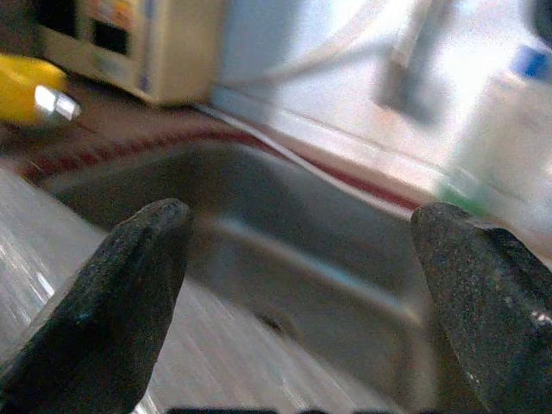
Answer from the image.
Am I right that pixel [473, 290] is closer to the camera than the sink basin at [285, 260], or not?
Yes.

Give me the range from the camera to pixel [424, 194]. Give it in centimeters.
Its depth is about 47.1 cm.

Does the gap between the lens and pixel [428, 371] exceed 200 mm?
Yes.

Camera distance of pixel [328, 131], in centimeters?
Approximately 53.2 cm.

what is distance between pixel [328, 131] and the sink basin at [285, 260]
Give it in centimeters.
Approximately 20.7 cm.

